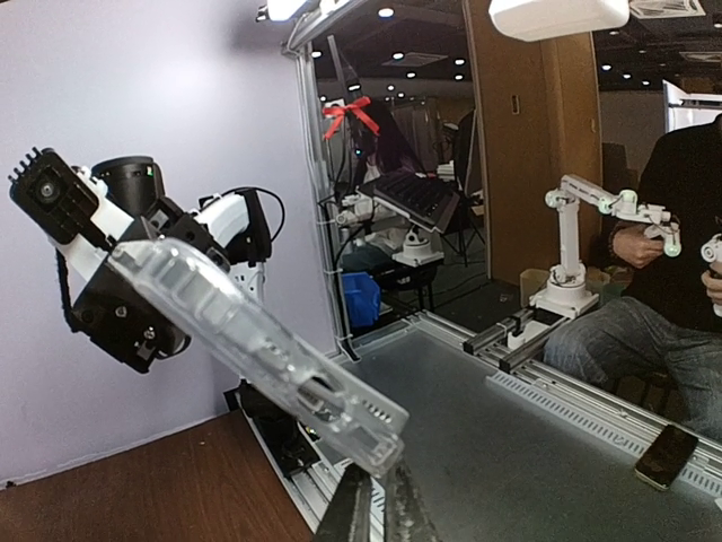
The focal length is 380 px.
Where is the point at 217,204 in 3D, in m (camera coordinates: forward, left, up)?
(0.482, 0.210, 0.105)

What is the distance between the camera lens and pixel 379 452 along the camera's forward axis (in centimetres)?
8.2

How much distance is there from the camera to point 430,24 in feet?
12.54

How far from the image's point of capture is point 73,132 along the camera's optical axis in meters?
0.51

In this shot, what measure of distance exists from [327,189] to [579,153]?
2.44m

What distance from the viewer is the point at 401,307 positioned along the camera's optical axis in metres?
1.16

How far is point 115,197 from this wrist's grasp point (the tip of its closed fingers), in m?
0.27

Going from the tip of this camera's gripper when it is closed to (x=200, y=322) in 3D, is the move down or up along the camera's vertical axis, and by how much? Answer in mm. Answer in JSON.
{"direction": "up", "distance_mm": 46}

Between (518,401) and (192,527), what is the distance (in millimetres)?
620

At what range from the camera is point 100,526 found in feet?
1.46

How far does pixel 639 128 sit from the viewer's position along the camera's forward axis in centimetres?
292.1

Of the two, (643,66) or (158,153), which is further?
(643,66)

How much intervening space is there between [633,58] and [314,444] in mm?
4697

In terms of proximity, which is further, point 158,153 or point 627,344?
point 627,344

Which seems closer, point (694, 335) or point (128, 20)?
point (128, 20)

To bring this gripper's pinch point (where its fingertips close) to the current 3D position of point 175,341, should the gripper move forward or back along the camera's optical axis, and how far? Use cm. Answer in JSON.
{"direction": "forward", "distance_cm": 9.8}

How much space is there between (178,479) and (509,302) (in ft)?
8.65

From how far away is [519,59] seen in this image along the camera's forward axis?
2.31 meters

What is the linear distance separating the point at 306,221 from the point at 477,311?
2140 mm

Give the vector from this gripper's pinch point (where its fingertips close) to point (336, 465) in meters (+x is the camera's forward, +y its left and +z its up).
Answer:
(0.491, 0.059, -0.253)

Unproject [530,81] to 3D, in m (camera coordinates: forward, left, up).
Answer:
(2.316, -1.149, 1.442)

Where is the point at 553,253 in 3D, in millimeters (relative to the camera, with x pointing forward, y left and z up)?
(2636, -1372, 217)

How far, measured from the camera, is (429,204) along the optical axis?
2.636ft

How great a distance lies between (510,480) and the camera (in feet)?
1.65

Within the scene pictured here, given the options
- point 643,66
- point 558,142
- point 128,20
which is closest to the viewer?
point 128,20

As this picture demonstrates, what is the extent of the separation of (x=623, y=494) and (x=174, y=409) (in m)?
0.86

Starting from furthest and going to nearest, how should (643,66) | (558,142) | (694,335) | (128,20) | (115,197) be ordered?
(643,66) > (558,142) > (694,335) > (128,20) > (115,197)
